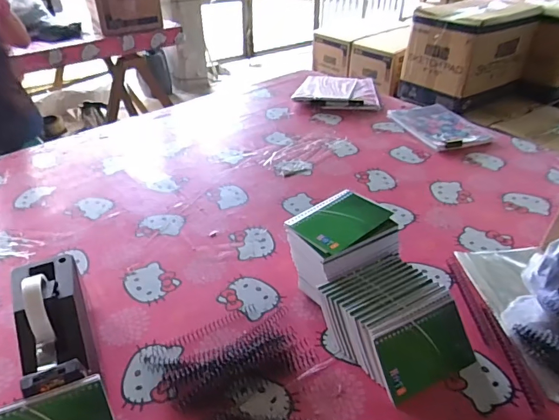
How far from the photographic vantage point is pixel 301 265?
59.2cm

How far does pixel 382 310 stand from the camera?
52.3cm

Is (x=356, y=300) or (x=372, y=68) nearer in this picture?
(x=356, y=300)

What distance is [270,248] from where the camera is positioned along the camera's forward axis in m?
0.708

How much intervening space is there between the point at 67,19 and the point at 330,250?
2.462m

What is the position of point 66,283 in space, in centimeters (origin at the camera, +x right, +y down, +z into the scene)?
(-26.1, 9.0, 50.6)

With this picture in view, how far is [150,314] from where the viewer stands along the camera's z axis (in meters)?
0.588

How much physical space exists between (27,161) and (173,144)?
0.336 metres

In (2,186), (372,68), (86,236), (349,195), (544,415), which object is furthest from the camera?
(372,68)

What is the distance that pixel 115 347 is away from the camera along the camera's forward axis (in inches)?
21.23

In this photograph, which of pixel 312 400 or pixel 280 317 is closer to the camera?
pixel 312 400

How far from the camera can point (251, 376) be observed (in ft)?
1.655

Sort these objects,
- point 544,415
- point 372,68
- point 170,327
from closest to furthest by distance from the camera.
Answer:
point 544,415 < point 170,327 < point 372,68

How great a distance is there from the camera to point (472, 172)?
940 mm

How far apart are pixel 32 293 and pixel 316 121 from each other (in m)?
0.833

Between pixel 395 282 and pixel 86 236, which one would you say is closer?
pixel 395 282

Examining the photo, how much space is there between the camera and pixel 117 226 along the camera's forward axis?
0.755m

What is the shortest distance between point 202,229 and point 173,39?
1.495 m

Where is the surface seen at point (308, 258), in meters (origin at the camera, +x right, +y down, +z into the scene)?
(0.038, 0.064, 0.566)

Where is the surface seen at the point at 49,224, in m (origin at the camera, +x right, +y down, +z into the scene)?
(-0.418, 0.026, 0.756)

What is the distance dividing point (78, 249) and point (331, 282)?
0.428 metres

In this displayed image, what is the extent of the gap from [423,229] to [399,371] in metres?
0.310

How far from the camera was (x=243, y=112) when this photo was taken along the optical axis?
117.9 cm
